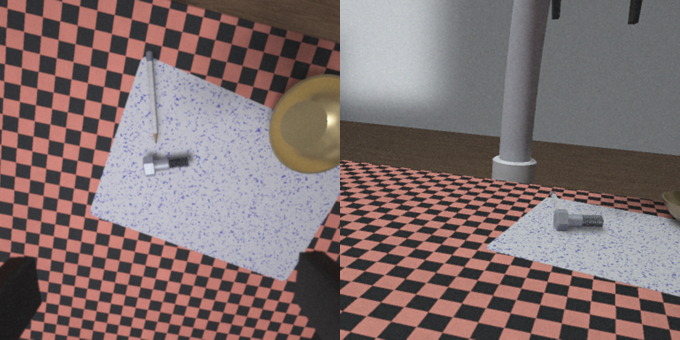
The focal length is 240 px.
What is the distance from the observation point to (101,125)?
0.318m

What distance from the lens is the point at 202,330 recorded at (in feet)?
1.358

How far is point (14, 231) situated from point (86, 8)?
327mm

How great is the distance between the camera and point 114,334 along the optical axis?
41.1 cm

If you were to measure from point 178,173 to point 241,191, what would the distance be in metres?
0.096

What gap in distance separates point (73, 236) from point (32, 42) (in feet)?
0.886

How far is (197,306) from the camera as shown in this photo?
400 mm

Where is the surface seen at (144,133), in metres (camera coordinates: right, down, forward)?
(-0.035, -0.051, 0.322)

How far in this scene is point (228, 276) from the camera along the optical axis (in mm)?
387

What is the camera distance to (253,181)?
0.345 m

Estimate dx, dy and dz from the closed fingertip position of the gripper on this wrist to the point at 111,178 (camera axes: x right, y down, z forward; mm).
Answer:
(-83, -24, 258)

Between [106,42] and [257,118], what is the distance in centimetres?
21.7

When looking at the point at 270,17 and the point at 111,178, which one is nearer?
the point at 111,178

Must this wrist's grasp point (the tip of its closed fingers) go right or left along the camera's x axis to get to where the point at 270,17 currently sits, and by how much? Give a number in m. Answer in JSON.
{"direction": "right", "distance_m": 0.351}

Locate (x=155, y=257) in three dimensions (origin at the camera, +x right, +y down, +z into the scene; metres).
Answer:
(-0.024, 0.138, 0.373)

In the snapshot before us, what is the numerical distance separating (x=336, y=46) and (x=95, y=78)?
307mm

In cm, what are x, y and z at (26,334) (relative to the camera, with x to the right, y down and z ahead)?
(-24.9, 28.5, 40.5)

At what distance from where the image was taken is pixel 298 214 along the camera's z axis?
1.186 feet

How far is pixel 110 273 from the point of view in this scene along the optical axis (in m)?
0.378

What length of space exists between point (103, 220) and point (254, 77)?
289 mm

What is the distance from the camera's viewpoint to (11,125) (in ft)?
1.030
